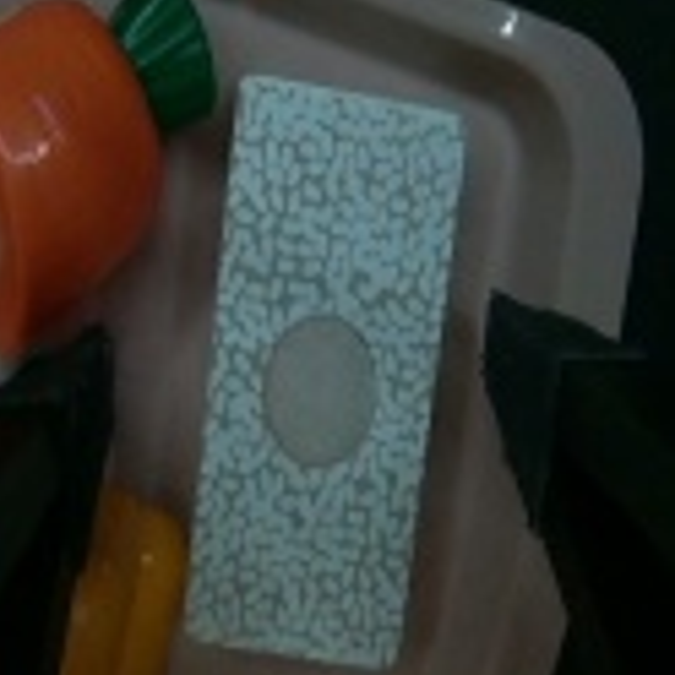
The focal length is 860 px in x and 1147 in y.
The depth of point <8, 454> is 10 centimeters.
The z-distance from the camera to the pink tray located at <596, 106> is 15 centimeters.
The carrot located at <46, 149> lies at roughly 13 centimeters from the camera.
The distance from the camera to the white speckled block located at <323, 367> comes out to 15 centimeters.
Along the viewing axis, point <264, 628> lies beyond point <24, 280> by 2 centimeters.
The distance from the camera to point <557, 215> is 16 centimeters.
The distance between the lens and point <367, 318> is 15 centimeters.
